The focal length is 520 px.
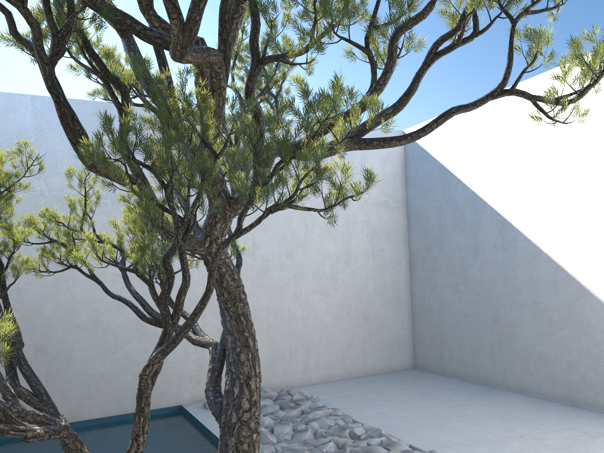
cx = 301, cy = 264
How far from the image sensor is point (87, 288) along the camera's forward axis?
449 cm

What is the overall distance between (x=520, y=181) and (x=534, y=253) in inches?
25.6

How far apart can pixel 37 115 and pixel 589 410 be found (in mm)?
5057

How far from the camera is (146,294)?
185 inches

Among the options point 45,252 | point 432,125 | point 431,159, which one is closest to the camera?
point 432,125

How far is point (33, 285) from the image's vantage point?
4.30 metres

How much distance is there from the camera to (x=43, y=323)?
4.33 m

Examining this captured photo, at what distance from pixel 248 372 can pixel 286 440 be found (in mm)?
1886

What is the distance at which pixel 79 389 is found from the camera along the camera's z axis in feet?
14.6

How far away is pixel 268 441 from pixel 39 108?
3288 millimetres

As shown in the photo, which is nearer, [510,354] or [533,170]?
[533,170]

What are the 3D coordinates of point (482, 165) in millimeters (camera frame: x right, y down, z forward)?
(1727, -948, 5001)

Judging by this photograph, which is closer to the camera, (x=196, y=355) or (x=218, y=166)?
(x=218, y=166)

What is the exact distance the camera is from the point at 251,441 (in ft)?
6.28

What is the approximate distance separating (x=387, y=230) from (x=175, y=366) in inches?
108

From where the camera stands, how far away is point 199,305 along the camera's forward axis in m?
1.44

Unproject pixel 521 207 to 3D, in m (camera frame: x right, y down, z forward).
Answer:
(1.94, -0.50, 4.61)

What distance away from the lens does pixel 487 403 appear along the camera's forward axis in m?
4.41

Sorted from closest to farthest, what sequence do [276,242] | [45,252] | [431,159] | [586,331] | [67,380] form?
[45,252] < [586,331] < [67,380] < [276,242] < [431,159]

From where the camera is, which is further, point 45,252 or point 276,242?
point 276,242

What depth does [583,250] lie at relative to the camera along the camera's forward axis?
410 centimetres

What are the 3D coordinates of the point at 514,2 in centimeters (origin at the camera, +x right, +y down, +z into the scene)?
(60, -74, 147)

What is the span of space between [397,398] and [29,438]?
3691 mm
